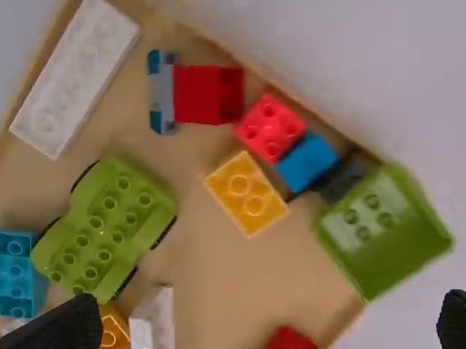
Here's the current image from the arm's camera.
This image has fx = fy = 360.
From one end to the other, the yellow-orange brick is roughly 5 cm.
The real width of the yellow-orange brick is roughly 3 cm.
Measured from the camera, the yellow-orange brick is 23 cm away.
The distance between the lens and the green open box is 22 cm.
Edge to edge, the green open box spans 7 cm.
